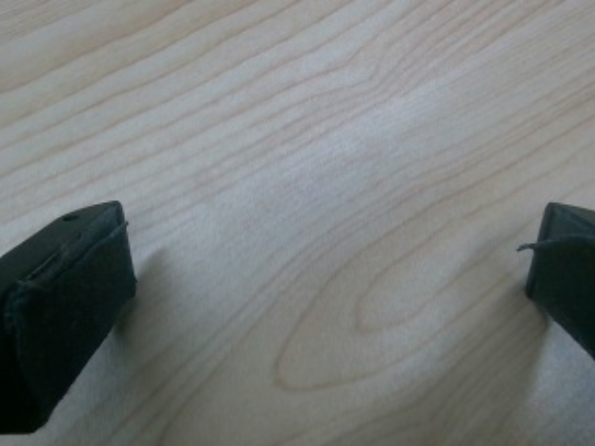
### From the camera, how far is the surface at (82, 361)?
Roughly 6.8 cm.

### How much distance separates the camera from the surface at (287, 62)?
Roughly 12.3 cm.

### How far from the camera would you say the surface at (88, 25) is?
Roughly 12.9 cm.

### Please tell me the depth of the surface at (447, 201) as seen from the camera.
Roughly 10.5 cm.

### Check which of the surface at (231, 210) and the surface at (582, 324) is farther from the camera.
The surface at (231, 210).

